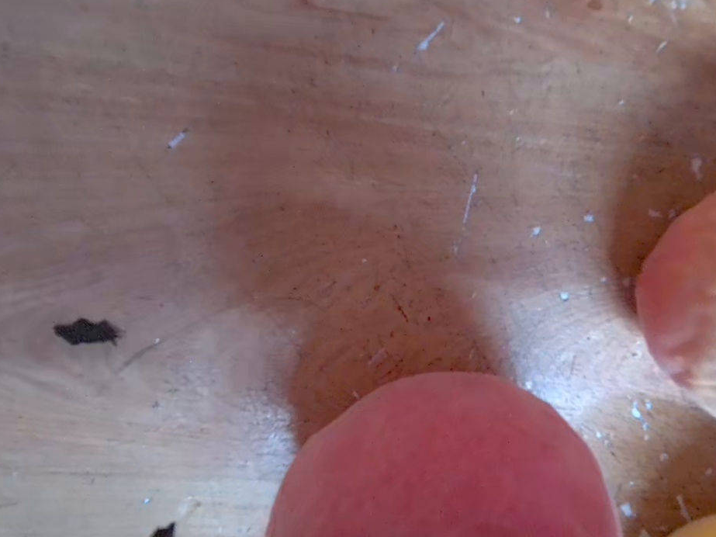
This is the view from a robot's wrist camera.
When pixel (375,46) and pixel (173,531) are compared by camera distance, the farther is pixel (173,531).
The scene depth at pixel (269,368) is 14.8 centimeters.
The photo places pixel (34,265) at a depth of 14.1 centimeters.
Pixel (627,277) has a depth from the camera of 14.6 centimeters.
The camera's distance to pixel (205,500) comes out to 15.5 centimeters.
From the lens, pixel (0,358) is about 14.5 centimeters away.
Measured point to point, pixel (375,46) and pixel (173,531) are 13.7 centimeters apart.
